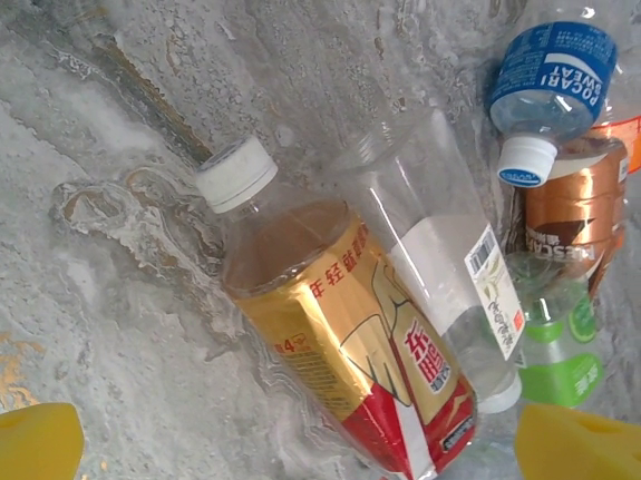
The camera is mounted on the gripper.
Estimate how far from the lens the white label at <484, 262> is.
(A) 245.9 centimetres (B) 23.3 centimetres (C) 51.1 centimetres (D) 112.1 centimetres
B
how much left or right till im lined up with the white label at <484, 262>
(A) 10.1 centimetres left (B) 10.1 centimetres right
B
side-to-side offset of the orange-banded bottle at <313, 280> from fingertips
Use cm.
0.6 centimetres right.
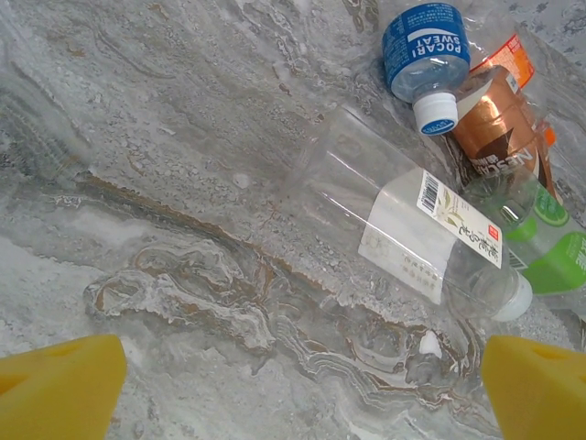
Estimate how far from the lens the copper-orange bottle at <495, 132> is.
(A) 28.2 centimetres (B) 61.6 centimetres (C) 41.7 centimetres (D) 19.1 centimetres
A
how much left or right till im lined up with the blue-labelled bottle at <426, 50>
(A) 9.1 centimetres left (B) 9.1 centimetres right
B
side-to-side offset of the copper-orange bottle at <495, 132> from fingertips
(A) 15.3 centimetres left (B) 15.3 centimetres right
B
